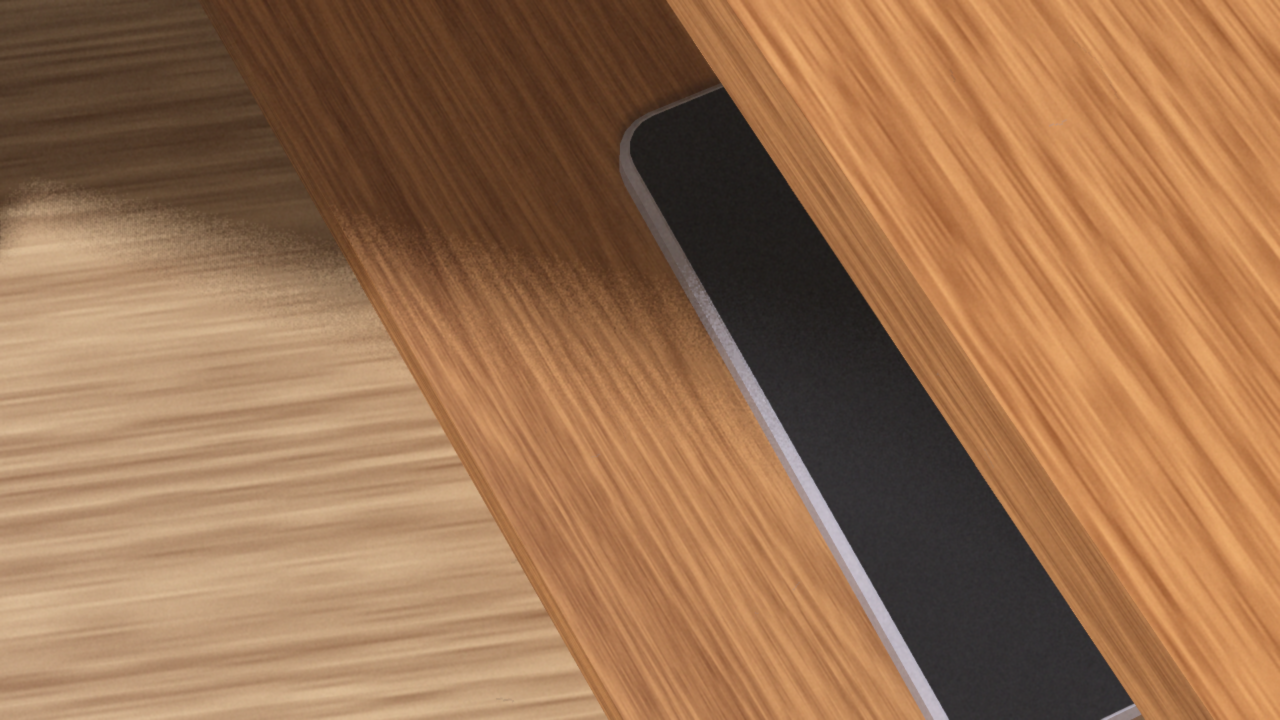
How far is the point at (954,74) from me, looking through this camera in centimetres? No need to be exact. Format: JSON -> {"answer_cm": 25}
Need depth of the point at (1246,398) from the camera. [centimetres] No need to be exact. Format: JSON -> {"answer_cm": 24}
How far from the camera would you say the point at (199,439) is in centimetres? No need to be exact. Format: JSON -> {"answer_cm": 53}
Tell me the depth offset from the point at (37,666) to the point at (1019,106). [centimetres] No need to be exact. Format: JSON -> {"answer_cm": -25}
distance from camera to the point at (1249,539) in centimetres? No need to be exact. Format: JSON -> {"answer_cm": 23}
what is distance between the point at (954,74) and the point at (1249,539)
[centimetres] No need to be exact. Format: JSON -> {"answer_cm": 5}
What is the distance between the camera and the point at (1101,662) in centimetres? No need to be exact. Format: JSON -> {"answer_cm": 48}
